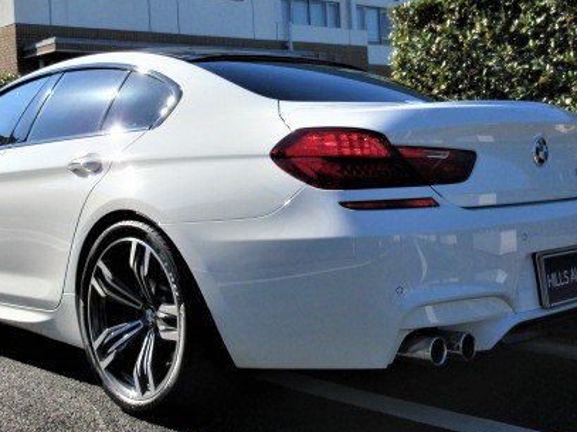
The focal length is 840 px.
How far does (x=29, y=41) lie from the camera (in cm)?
1646

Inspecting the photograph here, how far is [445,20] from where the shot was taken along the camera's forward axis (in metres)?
8.09

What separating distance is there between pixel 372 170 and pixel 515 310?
75cm

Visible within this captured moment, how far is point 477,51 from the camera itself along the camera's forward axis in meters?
7.86

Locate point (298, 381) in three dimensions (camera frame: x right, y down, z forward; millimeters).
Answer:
(46, 802, 4146)

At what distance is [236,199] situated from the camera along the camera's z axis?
3.14 m

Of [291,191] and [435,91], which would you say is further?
[435,91]

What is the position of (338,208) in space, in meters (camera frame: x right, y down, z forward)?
(0.17, -0.03, 2.95)

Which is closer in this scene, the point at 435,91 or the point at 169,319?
the point at 169,319

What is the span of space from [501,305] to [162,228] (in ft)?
4.32

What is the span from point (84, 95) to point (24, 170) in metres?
0.47

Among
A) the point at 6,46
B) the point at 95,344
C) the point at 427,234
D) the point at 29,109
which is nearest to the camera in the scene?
the point at 427,234

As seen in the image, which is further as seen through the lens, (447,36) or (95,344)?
(447,36)

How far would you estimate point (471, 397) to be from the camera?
3883 millimetres

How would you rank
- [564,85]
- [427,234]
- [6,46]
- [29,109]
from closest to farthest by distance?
[427,234], [29,109], [564,85], [6,46]

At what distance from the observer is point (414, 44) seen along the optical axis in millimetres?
8227

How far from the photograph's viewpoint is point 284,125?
3166mm

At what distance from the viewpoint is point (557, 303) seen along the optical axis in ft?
10.9

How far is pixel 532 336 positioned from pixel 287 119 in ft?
4.08

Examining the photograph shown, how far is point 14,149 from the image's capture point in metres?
4.22

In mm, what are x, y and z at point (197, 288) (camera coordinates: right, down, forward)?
(-354, 281, 3284)

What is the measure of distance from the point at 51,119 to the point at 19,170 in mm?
315

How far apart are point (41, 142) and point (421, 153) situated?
198 cm
